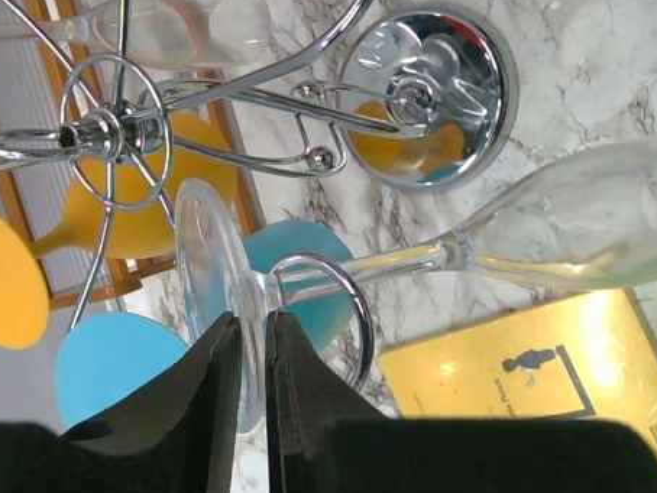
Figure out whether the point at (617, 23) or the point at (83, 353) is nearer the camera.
the point at (83, 353)
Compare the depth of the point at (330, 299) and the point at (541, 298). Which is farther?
the point at (541, 298)
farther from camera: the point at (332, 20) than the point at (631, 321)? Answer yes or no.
yes
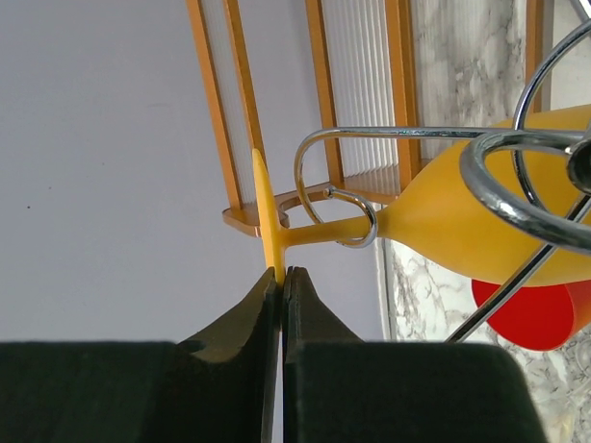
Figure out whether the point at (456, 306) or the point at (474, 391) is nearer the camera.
the point at (474, 391)
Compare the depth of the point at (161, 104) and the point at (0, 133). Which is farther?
the point at (161, 104)
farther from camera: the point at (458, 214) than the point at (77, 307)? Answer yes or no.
no
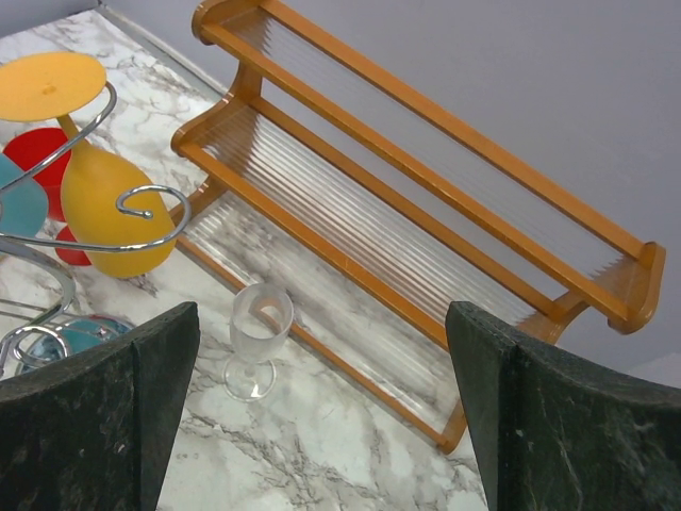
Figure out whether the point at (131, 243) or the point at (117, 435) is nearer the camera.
the point at (117, 435)
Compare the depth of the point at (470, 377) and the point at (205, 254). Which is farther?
the point at (205, 254)
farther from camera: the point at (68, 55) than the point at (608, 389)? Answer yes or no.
yes
